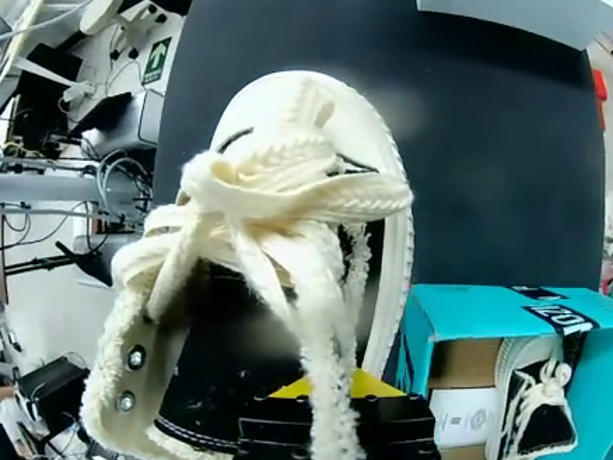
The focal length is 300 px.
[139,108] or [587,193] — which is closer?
[587,193]

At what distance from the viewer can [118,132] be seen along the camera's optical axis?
961 mm

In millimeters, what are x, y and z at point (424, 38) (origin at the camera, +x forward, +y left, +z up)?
(317, -149, 269)

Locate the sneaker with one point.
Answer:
(270,267)

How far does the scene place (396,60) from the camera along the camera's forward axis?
328 mm

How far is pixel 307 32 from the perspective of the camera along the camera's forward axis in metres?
0.353

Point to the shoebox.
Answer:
[591,351]

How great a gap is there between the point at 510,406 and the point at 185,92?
635mm

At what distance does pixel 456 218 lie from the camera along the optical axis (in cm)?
31.9

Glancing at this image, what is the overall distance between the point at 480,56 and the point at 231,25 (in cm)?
37.3

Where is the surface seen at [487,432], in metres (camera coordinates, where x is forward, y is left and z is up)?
(0.301, -0.268, -0.303)

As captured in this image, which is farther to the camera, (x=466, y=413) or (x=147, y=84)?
(x=147, y=84)

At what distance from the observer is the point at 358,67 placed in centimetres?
34.0

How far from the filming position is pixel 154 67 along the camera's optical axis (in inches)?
51.44

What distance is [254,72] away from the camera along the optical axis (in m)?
0.372

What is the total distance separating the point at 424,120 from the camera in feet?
1.063

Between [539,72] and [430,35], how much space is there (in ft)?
0.554

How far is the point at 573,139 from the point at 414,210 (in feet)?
0.892

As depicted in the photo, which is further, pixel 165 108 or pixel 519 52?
pixel 165 108
